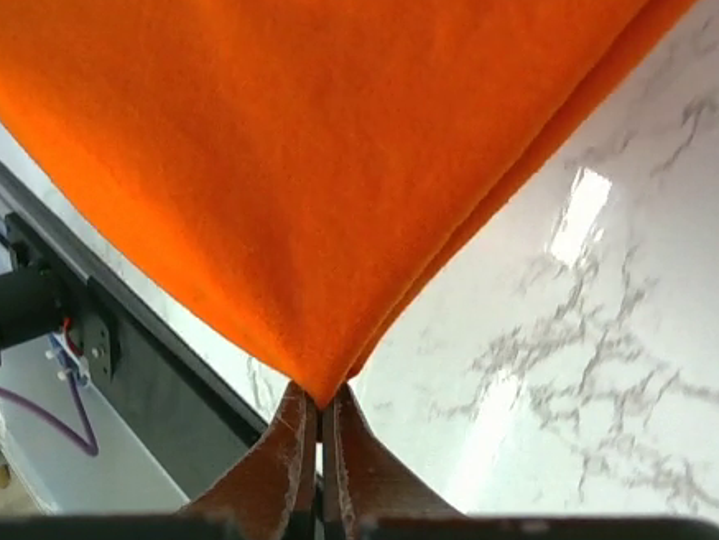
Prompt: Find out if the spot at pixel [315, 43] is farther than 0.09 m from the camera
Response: yes

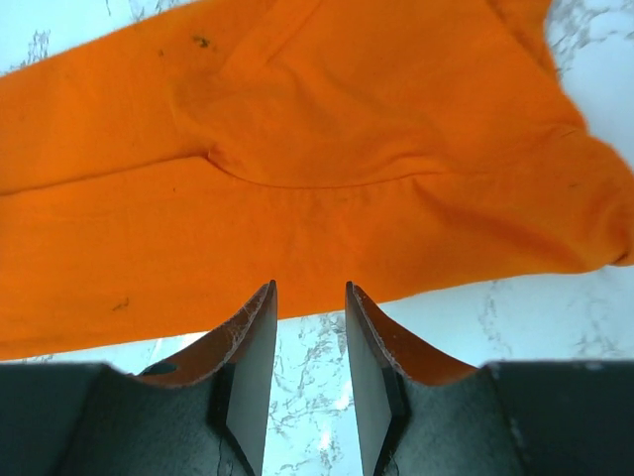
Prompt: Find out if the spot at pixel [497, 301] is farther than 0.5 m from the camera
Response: no

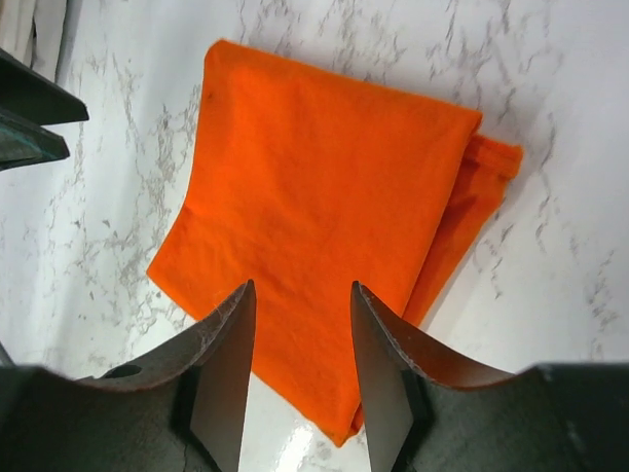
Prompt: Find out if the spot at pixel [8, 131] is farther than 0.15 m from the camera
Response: yes

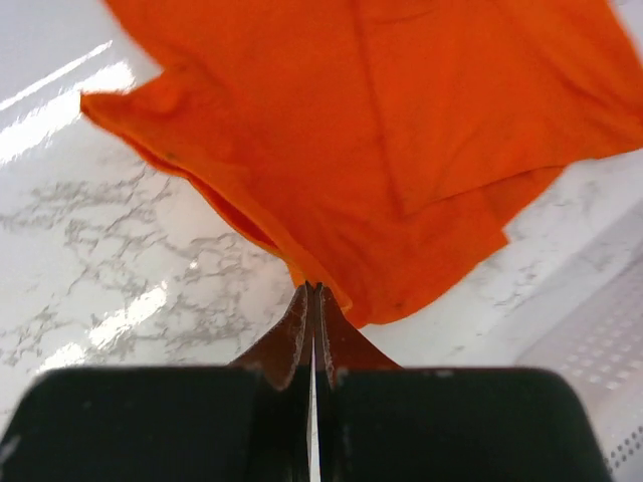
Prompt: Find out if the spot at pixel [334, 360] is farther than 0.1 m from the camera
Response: no

